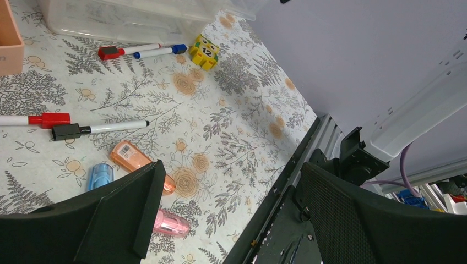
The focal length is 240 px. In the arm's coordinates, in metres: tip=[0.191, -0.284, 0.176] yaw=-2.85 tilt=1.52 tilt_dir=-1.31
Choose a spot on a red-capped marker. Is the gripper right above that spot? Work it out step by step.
Red-capped marker: at (49, 119)
Where the gripper would land: (136, 223)
Offset right in the picture ≈ -0.115 m
Offset up in the picture ≈ 0.077 m
Picture right, in the arm's axes = (cos(yaw), sin(yaw)) = (cos(-2.85), sin(-2.85)) = (-0.958, -0.287)
Picture up, in the arm's axes = (-sin(yaw), cos(yaw)) = (0.287, -0.958)
Move = offset right × picture right + offset up × picture up = -0.115 × (-0.958, -0.287) + 0.077 × (0.287, -0.958) = (0.132, -0.041) m
New position = tip + move = (0.191, -0.284) + (0.132, -0.041) = (0.323, -0.325) m
Distance to move = √(0.132² + (-0.041)²) = 0.138 m
Lined up (within 0.02 m)? 0.138 ≥ 0.02, so no
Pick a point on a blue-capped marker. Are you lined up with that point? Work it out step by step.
Blue-capped marker: at (179, 49)
Where the gripper would land: (136, 223)
Offset right in the picture ≈ -0.006 m, ignoring height (the point only appears right of the landing spot because of the viewpoint)
Offset up in the picture ≈ 0.292 m
Picture right, in the arm's axes = (cos(yaw), sin(yaw)) = (cos(-2.85), sin(-2.85)) = (-0.958, -0.287)
Picture up, in the arm's axes = (-sin(yaw), cos(yaw)) = (0.287, -0.958)
Move = offset right × picture right + offset up × picture up = -0.006 × (-0.958, -0.287) + 0.292 × (0.287, -0.958) = (0.090, -0.278) m
New position = tip + move = (0.191, -0.284) + (0.090, -0.278) = (0.281, -0.562) m
Distance to move = √(0.090² + (-0.278)²) = 0.292 m
Lined up (within 0.02 m)? 0.292 ≥ 0.02, so no
